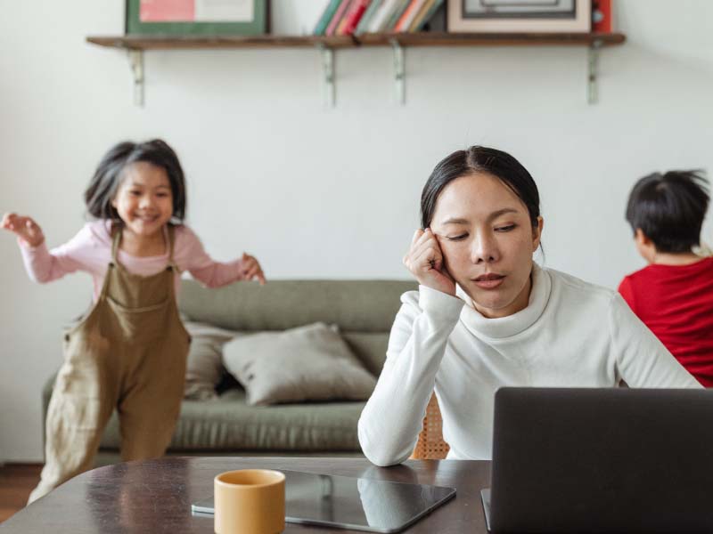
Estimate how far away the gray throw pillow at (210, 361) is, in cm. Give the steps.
Edge pixels: (199, 322), (199, 399)
Actual span ≈ 25.8 cm
Span in pixels = 399 − 322 = 77 px
Focal length ≈ 950 px
Distance from the camera = focal length × actual span / span in pixels = 950 × 25.8 / 77 = 318.3 cm
